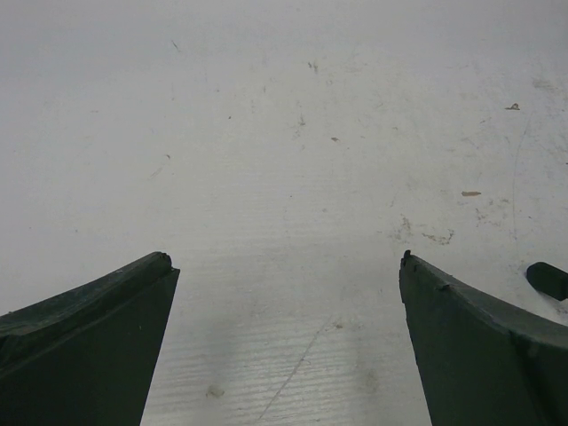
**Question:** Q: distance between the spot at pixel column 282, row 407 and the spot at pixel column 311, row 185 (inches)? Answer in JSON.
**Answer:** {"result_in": 5.2}

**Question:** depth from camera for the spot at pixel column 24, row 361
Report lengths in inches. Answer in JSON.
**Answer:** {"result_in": 2.8}

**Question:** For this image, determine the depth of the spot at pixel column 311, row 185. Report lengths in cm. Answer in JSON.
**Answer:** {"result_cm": 25.1}

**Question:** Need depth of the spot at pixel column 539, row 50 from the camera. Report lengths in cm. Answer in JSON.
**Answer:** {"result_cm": 31.5}

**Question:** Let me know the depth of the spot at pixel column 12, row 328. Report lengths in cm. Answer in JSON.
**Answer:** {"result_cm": 7.5}

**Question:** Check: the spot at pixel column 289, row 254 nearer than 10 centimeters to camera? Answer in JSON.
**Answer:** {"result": false}

